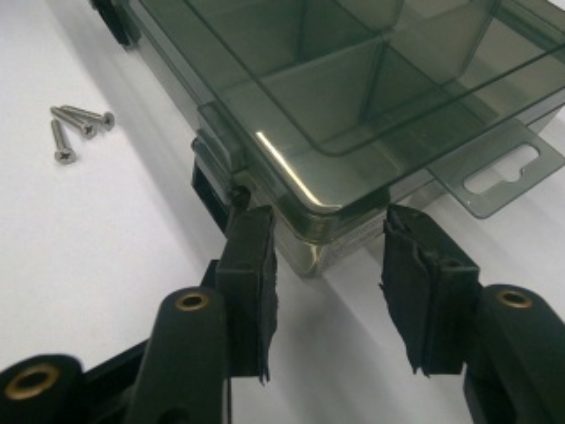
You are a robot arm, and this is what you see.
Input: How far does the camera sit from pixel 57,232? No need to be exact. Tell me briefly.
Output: I'd estimate 13 cm.
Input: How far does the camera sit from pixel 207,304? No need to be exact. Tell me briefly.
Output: I'd estimate 6 cm.
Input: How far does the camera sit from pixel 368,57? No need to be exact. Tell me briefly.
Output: I'd estimate 13 cm.
